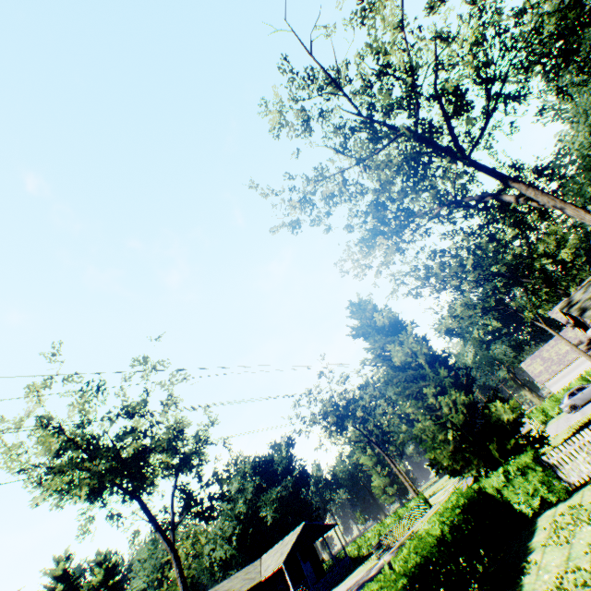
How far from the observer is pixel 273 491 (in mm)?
52562

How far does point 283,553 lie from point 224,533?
2122cm

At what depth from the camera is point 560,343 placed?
167 ft

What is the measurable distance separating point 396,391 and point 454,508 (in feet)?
40.4

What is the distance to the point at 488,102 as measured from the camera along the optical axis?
571 inches

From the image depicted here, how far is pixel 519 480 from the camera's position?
12.2 metres

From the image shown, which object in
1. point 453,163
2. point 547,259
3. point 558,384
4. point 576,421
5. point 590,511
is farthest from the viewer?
point 558,384

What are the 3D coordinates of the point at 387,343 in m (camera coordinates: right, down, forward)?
(7.15, 3.77, 22.98)

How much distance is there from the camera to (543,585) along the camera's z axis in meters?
7.46

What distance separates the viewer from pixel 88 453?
2206 centimetres

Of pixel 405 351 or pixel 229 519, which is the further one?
pixel 229 519

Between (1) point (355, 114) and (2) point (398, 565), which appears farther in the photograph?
(1) point (355, 114)

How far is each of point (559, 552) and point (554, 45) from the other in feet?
131

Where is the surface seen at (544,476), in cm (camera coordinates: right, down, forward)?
(991, 719, 1177)

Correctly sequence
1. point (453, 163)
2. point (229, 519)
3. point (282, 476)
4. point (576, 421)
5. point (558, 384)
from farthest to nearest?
1. point (282, 476)
2. point (229, 519)
3. point (558, 384)
4. point (576, 421)
5. point (453, 163)

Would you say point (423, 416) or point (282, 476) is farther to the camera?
point (282, 476)

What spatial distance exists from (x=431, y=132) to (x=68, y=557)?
3146 inches

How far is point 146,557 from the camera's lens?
3123 inches

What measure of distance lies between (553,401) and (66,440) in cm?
5171

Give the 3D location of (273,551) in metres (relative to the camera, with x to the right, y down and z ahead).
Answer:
(-2.86, 33.74, 38.91)

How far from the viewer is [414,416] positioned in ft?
69.7

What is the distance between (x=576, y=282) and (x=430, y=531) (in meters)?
97.0

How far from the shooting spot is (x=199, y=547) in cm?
6372
